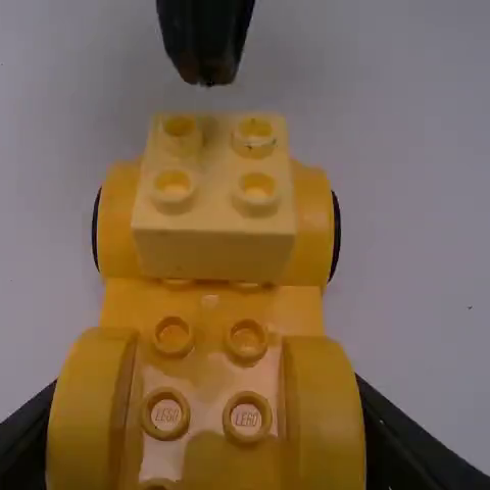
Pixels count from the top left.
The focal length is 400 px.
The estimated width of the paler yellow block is 3.4 cm.
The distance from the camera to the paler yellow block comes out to 8.4 cm.
